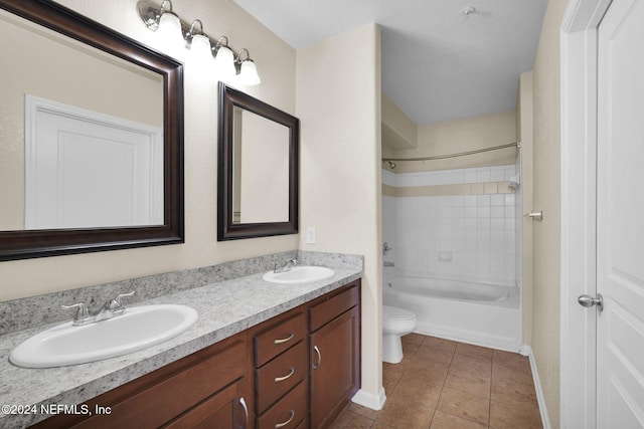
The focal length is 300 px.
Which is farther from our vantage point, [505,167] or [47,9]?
[505,167]

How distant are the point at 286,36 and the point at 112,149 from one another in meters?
1.43

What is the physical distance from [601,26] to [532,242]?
180 cm

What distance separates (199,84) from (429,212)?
10.4 ft

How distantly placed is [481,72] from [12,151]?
300cm

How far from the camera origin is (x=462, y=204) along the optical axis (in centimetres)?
371

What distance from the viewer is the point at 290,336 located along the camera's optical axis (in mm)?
1342

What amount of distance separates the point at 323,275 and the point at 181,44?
4.74ft

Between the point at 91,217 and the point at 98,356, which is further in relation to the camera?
the point at 91,217

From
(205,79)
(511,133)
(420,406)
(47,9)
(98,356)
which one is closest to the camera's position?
(98,356)

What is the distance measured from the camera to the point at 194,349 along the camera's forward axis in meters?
0.91

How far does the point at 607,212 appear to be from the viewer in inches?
41.3

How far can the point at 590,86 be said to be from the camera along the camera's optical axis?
1.13 meters

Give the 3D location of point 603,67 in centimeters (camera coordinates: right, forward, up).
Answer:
(101, 108, 53)

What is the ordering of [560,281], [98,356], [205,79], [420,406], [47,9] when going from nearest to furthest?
[98,356], [47,9], [560,281], [205,79], [420,406]

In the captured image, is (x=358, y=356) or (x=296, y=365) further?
(x=358, y=356)

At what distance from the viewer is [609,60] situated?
1.03m

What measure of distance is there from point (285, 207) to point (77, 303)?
1253mm

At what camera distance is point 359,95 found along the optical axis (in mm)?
1952

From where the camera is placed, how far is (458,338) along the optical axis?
2.89m

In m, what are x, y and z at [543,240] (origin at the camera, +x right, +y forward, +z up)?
(1.36, 1.83, -0.16)

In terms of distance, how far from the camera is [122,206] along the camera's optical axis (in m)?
1.25

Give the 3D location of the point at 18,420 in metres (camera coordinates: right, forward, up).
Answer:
(-0.60, 0.59, -0.41)
